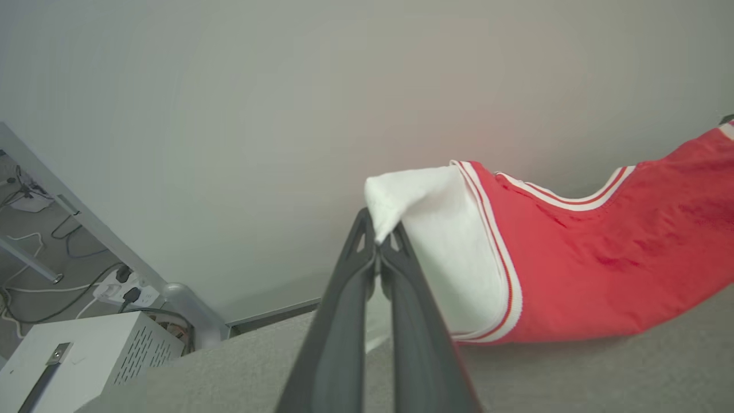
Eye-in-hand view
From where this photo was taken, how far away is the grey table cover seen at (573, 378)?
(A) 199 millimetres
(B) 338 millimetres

A

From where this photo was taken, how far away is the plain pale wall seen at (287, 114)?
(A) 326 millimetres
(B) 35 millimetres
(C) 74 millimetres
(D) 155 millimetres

A

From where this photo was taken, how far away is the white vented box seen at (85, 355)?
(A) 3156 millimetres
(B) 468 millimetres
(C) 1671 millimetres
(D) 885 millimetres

B

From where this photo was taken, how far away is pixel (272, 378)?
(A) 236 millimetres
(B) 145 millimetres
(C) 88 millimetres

A

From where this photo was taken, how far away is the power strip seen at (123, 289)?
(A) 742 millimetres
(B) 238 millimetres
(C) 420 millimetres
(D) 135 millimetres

A

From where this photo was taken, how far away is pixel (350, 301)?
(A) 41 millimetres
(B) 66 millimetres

B

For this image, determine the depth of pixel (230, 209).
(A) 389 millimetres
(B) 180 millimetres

A

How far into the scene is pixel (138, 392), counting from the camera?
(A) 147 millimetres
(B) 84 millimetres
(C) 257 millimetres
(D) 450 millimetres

C

